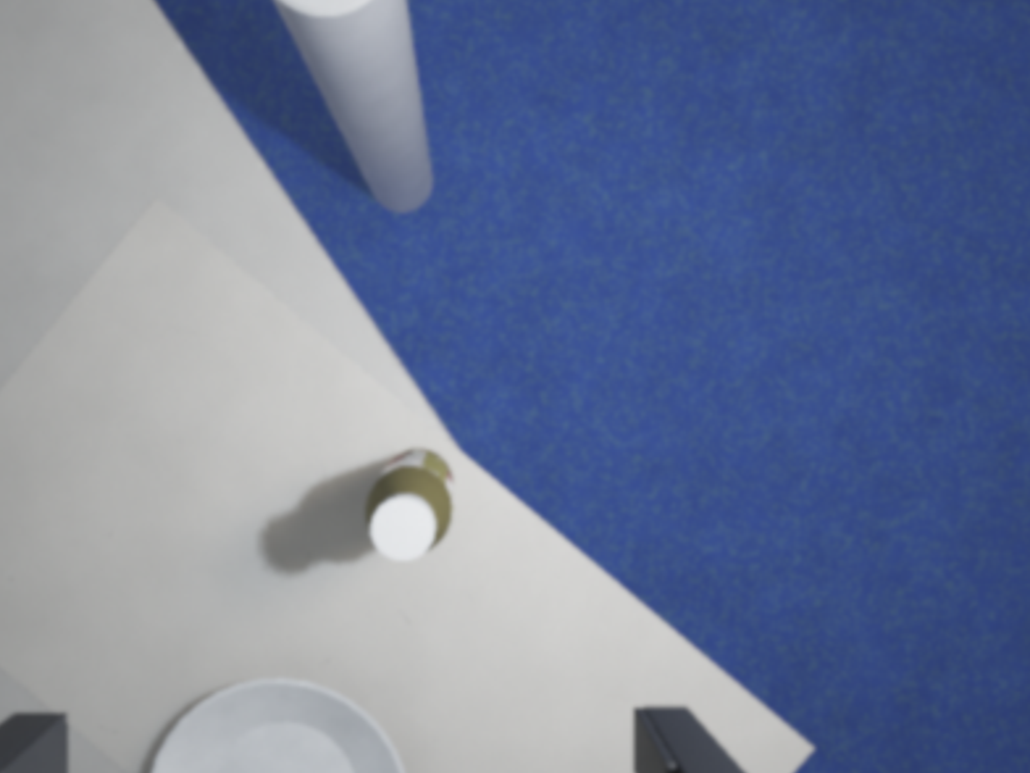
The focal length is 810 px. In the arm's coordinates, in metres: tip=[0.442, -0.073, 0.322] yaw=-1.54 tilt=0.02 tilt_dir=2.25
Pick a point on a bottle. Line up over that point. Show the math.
Bottle: at (405, 511)
Going straight down, the gripper lands at: (419, 503)
Gap right in the picture: about -0.006 m
Gap up in the picture: about -0.004 m
Picture right, in the arm's axes = (cos(yaw), sin(yaw)) = (cos(-1.54), sin(-1.54)) = (0.031, -1.000)
Picture up, in the arm's axes = (-sin(yaw), cos(yaw)) = (1.000, 0.031)
Move = gap right * picture right + gap up * picture up = -0.006 * (0.031, -1.000) + (-0.004) * (1.000, 0.031) = (-0.004, 0.006) m
New position = tip + move = (0.442, -0.073) + (-0.004, 0.006) = (0.438, -0.067) m
Length of the move = sqrt((-0.004)^2 + 0.006^2) = 0.007 m
Lined up before moving (within 0.02 m)? 0.007 < 0.02, so yes
